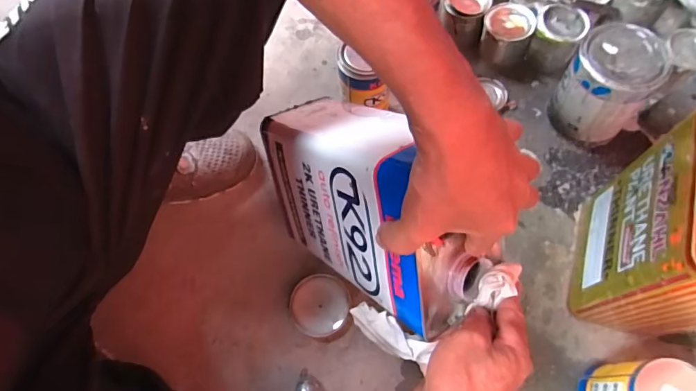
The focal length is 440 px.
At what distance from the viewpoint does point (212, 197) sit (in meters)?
0.646

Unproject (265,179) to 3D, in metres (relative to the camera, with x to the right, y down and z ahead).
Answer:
(-0.122, -0.024, 0.657)

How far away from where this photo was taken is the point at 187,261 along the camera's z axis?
2.022 feet

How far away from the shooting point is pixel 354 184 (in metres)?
0.373

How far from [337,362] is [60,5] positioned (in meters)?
0.464

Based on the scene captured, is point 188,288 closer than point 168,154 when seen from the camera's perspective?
No

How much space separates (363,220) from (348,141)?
7.1 centimetres

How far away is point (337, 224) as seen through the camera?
1.395 ft

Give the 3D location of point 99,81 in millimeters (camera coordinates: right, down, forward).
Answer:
(-205, -94, 366)

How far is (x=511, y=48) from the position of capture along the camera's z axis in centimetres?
67.4

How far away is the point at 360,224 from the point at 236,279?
0.924 ft

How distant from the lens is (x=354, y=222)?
40.2 cm

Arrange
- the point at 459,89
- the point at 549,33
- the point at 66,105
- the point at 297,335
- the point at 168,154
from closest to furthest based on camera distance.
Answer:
1. the point at 459,89
2. the point at 66,105
3. the point at 168,154
4. the point at 297,335
5. the point at 549,33

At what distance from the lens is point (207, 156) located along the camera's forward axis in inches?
24.77

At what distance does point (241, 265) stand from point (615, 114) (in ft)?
1.770

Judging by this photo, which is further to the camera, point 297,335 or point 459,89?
point 297,335

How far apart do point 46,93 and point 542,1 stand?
66.2 centimetres

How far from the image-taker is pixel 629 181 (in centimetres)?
48.4

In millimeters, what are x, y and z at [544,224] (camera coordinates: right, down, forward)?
(270, 40, 608)

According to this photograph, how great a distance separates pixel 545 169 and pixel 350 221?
372 mm

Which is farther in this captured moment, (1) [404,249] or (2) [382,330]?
(2) [382,330]

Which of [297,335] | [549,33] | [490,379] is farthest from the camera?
[549,33]

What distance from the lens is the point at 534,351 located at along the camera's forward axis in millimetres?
548
